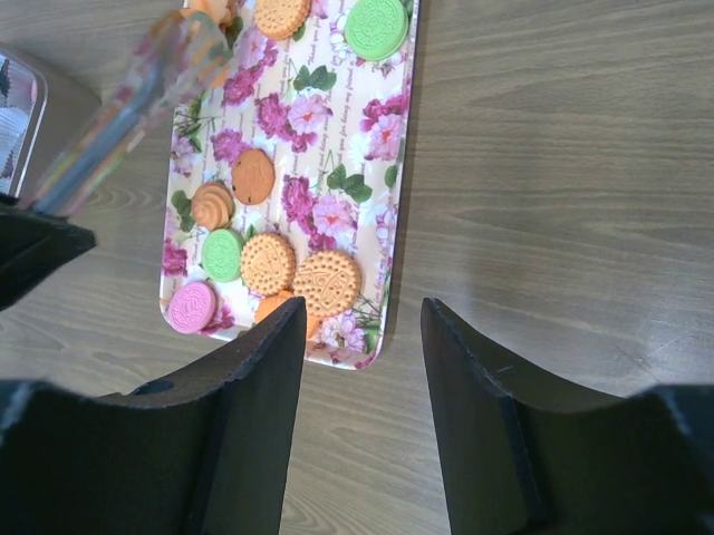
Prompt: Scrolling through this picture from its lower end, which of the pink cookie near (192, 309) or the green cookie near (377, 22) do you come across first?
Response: The pink cookie.

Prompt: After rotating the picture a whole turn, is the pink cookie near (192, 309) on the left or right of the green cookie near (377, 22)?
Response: Left.

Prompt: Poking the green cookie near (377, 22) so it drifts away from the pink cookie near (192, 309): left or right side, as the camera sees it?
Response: Left.

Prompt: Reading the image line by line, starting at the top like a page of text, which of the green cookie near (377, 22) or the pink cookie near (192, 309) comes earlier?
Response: The green cookie.

